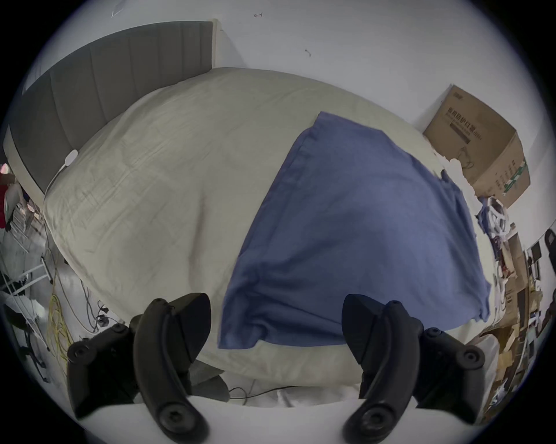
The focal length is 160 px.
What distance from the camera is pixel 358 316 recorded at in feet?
0.254

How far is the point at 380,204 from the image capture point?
233 millimetres

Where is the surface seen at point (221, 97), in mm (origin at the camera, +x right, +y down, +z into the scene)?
(-162, -357, 362)

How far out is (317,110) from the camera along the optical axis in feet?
1.272

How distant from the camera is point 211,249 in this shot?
0.154 metres

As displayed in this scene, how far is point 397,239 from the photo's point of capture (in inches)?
7.94

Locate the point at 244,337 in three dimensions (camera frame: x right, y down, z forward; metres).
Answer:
(-0.029, 0.100, 0.119)

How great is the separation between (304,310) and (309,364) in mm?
56

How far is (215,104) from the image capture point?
13.13 inches

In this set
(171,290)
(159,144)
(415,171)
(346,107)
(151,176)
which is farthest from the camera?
(346,107)

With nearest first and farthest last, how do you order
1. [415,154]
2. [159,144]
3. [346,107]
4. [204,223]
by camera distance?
1. [204,223]
2. [159,144]
3. [415,154]
4. [346,107]

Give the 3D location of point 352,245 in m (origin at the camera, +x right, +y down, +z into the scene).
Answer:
(0.090, 0.028, 0.184)

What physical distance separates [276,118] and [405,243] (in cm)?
35.0

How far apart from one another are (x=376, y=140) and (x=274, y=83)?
1.574 feet

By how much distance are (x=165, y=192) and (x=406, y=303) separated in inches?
13.54

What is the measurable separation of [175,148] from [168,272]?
0.681 ft

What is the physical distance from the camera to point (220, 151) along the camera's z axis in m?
0.232

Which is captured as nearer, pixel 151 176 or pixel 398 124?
pixel 151 176

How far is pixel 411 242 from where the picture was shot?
0.672 ft

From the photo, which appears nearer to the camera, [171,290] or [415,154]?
[171,290]

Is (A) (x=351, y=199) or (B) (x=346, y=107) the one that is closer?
(A) (x=351, y=199)

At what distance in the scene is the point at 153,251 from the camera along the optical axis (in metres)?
0.138

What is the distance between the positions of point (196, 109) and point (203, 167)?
0.812 feet
